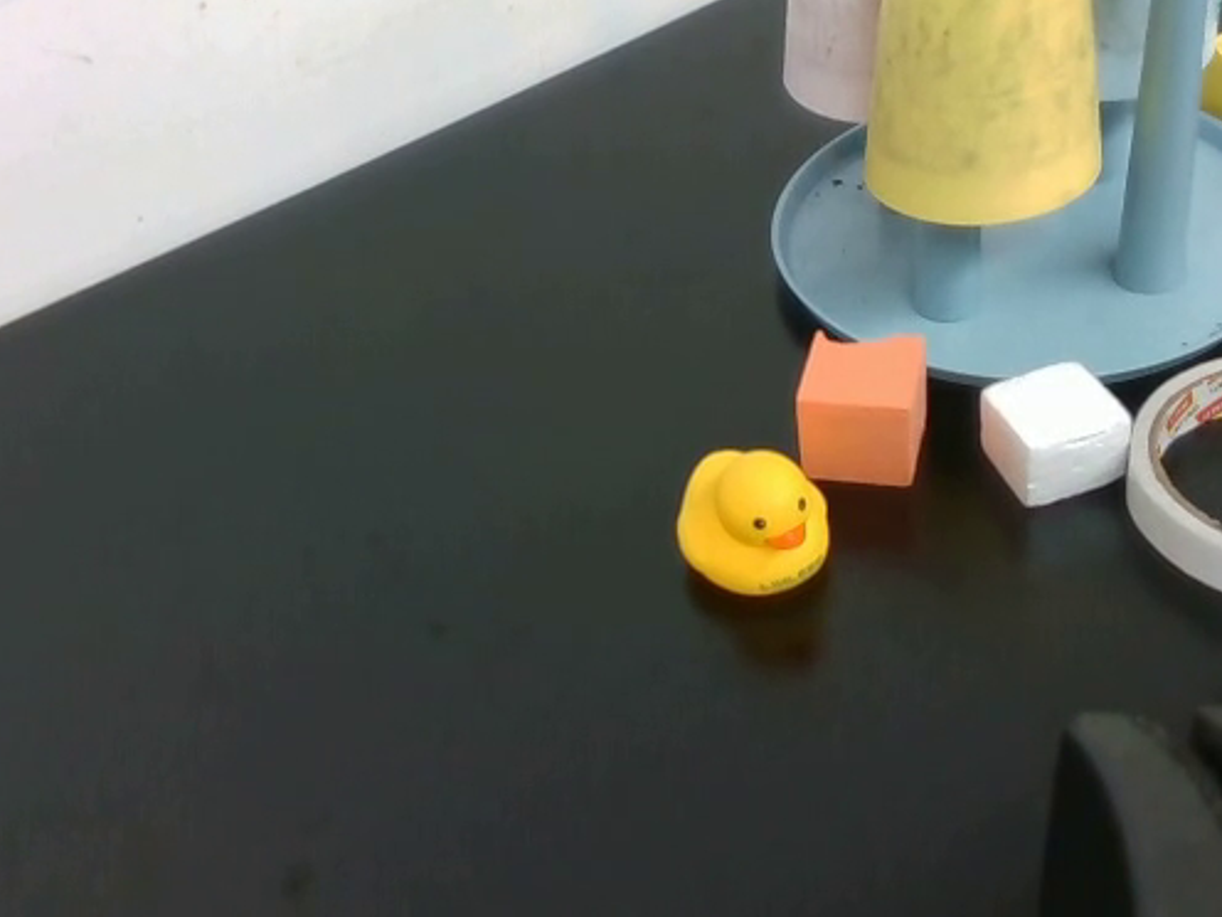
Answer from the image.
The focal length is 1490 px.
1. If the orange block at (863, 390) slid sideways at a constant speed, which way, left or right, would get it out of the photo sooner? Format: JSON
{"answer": "right"}
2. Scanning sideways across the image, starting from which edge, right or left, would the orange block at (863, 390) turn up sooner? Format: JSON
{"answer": "right"}
